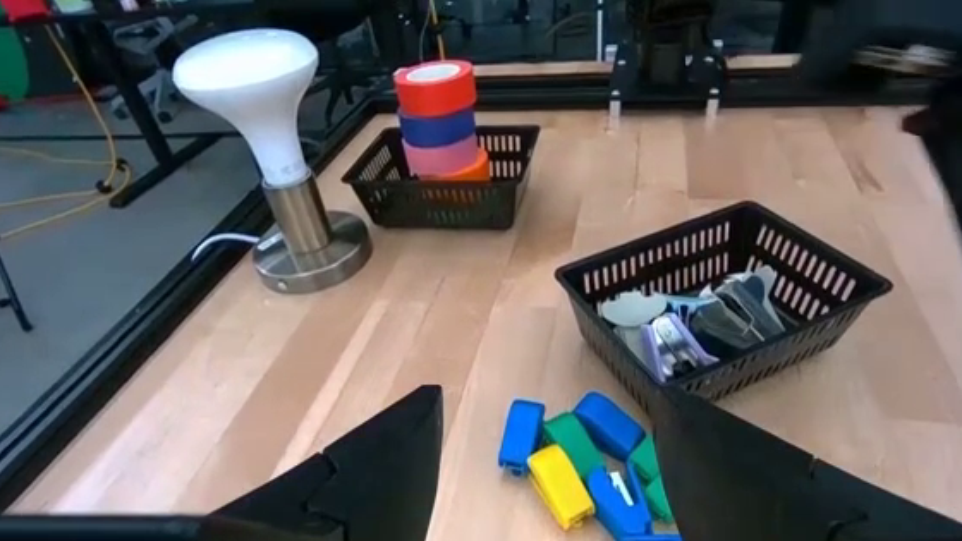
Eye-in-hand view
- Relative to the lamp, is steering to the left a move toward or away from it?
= toward
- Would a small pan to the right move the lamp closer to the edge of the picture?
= yes
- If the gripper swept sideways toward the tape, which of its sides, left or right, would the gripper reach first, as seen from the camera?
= right
